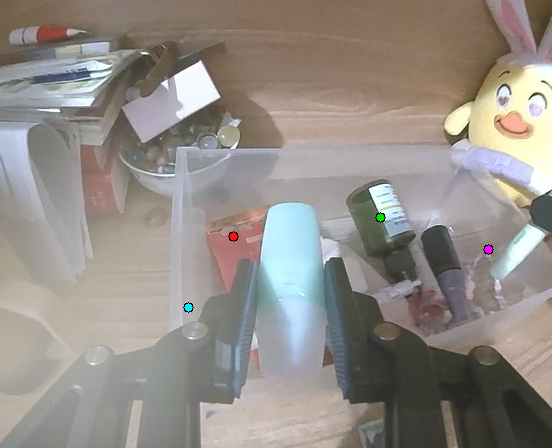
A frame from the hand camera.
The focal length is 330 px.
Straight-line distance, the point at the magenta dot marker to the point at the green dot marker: 11.7 cm.
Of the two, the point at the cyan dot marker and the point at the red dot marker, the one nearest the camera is the point at the cyan dot marker.
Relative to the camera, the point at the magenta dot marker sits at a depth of 25.0 cm.
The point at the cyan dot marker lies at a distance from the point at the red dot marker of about 8.4 cm.
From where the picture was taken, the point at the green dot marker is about 23.5 cm away.
